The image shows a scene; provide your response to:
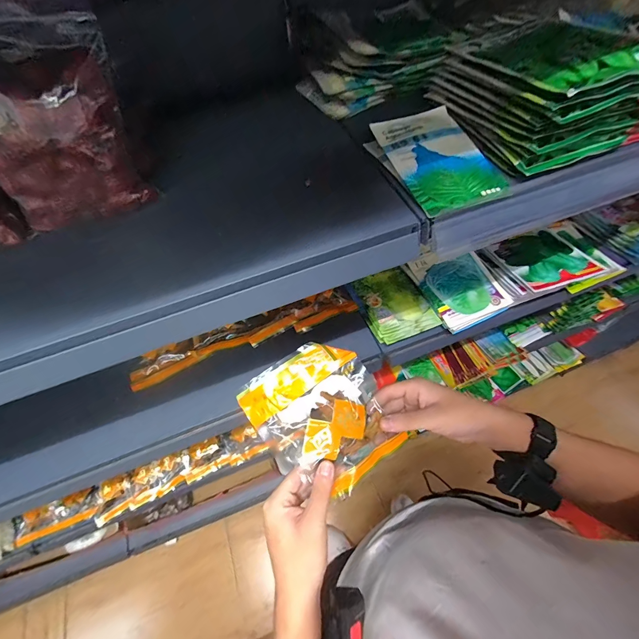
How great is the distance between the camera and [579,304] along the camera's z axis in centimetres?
94.2

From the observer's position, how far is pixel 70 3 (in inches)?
9.09

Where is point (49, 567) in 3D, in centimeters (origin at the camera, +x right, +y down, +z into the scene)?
(-88.7, 81.6, 105.6)

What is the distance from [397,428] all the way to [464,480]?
1051mm

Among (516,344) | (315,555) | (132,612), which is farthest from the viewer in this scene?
(132,612)

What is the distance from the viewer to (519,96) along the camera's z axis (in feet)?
0.983

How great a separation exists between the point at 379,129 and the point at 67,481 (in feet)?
2.489

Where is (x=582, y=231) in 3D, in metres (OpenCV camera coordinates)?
(0.596, -0.201, 0.730)

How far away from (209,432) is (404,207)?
1.633 feet

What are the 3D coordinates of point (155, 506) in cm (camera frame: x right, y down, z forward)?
(-53.7, 61.2, 105.2)

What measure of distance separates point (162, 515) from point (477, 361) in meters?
1.123

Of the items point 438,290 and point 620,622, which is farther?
point 438,290

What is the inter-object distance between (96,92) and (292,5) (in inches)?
12.19

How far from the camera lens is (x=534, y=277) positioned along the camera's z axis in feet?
1.816

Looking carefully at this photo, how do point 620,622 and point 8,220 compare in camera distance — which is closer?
point 620,622

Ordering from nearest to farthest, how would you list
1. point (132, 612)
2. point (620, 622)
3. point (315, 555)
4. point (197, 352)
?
point (620, 622) → point (315, 555) → point (197, 352) → point (132, 612)

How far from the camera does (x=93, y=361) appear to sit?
56.6 cm

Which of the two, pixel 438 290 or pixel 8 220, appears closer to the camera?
pixel 8 220

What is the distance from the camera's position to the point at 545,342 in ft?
3.274

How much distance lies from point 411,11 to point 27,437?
0.985m

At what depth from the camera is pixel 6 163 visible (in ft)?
0.866

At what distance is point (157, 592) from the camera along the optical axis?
1156 millimetres

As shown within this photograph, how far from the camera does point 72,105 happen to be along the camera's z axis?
0.253 metres
